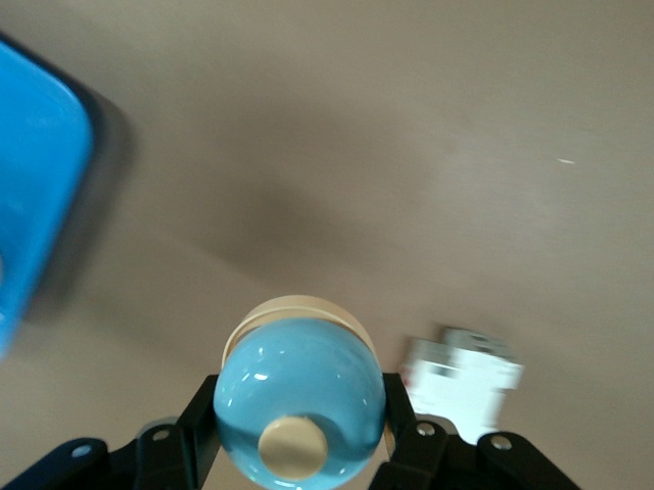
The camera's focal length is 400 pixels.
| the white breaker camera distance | 28.7 centimetres |
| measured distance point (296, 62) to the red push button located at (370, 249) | Not in frame |
